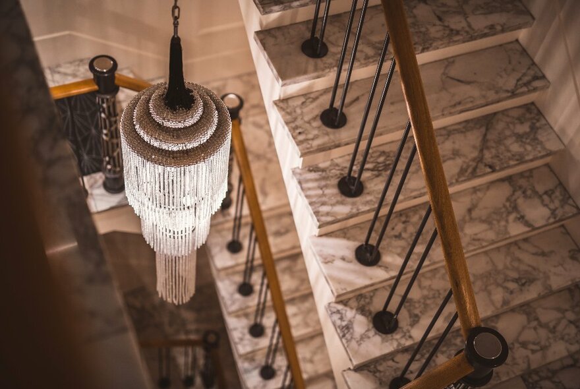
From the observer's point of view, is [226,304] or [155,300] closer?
[226,304]

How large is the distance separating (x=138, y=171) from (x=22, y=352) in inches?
59.6

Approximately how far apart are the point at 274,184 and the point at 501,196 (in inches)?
69.9

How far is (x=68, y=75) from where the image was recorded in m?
4.31

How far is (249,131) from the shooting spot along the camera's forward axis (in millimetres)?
4887

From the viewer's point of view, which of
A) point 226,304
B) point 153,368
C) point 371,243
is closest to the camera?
point 371,243

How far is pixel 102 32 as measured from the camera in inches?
171

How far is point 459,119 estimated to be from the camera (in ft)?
11.2

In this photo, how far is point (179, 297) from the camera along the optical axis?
11.5ft

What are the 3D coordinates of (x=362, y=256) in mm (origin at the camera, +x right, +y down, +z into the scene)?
(368, 311, 3084)

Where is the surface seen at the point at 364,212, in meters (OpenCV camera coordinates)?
(0.37, 0.09, 3.04)

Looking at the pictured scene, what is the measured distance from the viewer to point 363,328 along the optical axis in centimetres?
309

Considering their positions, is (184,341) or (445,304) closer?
(445,304)

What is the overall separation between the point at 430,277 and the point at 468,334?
4.02 ft

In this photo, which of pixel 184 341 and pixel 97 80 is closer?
pixel 97 80

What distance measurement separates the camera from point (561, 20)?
3.23m

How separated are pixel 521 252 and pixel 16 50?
3.18 m

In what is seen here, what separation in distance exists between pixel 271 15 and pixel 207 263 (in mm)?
3614

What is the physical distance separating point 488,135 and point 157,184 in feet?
6.72

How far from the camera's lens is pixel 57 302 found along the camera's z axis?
2.25 ft

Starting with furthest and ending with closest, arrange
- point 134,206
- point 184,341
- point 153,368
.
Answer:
point 153,368 → point 184,341 → point 134,206

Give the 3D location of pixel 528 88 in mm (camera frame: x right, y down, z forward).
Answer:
(1307, -584, 3354)

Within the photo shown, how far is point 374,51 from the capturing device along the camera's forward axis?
315cm
